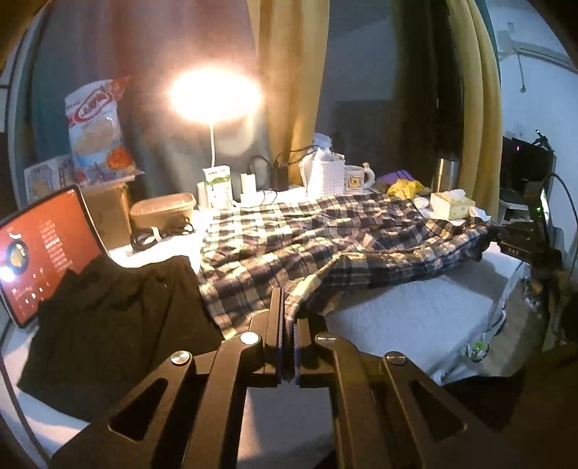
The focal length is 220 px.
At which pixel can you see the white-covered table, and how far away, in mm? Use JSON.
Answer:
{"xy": [415, 310], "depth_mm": 239}

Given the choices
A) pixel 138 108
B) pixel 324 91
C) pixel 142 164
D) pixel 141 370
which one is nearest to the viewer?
pixel 141 370

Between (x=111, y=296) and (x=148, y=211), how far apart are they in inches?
9.77

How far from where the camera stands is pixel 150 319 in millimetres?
214

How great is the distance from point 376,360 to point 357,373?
0.54 inches

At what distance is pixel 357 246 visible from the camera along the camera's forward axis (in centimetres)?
34.4

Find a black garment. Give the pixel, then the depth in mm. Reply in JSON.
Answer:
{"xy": [108, 307], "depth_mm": 211}

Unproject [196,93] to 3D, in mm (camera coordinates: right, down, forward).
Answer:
(-206, -337, 401)

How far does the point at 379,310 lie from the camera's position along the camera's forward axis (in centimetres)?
24.6

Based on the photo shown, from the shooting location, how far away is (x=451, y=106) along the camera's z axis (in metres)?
0.709

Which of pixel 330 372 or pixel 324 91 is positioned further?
pixel 324 91

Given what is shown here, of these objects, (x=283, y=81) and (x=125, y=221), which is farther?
(x=283, y=81)

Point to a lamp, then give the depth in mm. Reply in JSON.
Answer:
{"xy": [213, 94], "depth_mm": 412}

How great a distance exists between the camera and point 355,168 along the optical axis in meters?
0.653

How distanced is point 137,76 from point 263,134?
14.89 inches

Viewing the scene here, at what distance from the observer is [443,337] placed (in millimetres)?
193

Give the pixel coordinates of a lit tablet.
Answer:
[39,248]

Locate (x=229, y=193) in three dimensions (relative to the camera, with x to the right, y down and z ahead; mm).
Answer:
(-140, -115, 539)

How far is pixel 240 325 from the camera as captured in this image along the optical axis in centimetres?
23.4

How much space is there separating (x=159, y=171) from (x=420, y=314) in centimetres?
62.1

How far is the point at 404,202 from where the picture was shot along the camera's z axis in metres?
0.489
